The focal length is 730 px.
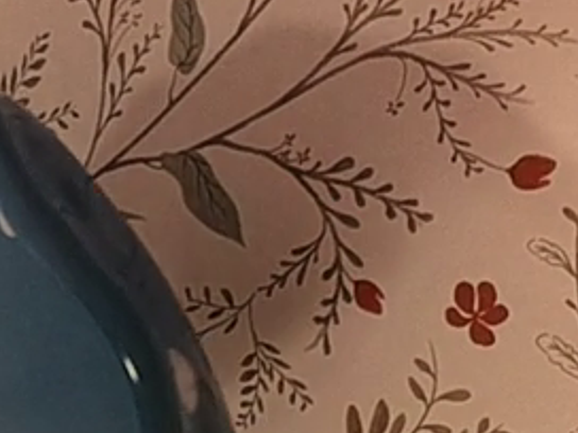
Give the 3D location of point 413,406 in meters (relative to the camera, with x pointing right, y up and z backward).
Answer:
(0.035, -0.052, -0.195)

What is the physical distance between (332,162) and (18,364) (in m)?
0.12

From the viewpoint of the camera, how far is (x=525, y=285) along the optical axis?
180mm

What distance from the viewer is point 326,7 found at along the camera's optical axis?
0.20m

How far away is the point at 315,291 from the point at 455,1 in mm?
90

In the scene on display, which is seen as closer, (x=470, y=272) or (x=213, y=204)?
(x=470, y=272)

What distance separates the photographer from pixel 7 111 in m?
0.09

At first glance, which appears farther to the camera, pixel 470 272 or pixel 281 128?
pixel 281 128

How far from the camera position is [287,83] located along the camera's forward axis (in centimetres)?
20.9

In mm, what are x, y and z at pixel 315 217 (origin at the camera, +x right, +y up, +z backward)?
(8, 0, -207)

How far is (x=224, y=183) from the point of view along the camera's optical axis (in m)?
0.22

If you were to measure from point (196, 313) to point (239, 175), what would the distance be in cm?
4.7

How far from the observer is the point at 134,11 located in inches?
9.24

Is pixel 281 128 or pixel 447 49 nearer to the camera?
pixel 447 49

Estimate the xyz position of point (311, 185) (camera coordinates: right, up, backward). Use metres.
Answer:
(0.006, 0.009, -0.208)

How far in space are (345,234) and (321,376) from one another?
0.04m

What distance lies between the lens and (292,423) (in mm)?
214

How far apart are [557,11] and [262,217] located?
0.337 ft

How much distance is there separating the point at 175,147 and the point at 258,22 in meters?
0.05

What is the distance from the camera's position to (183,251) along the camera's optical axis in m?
0.23

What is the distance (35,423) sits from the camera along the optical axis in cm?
11.0
